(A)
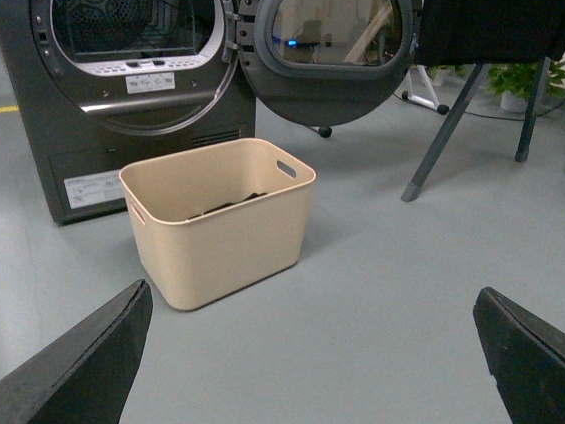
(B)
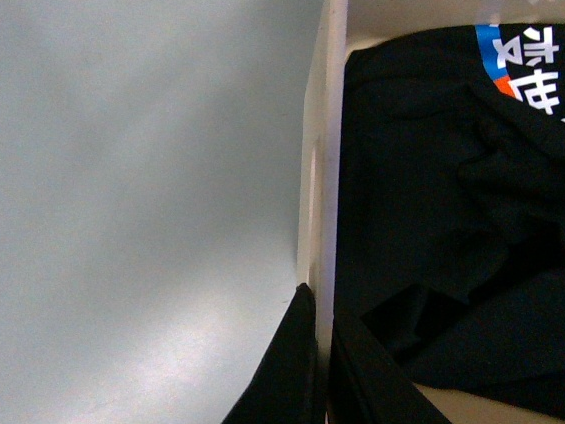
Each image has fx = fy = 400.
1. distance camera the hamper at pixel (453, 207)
approx. 26.7 centimeters
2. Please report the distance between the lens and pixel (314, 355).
approx. 7.8 centimeters
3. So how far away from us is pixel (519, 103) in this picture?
approx. 26.3 centimeters
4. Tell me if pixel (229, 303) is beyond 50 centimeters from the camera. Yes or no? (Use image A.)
yes
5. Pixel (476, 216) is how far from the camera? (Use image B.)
approx. 26.6 centimeters
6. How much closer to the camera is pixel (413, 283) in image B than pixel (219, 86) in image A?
79.0 centimeters
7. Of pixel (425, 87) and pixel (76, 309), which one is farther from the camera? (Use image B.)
pixel (76, 309)
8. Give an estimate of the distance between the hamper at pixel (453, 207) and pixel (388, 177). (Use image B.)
approx. 4.7 centimeters
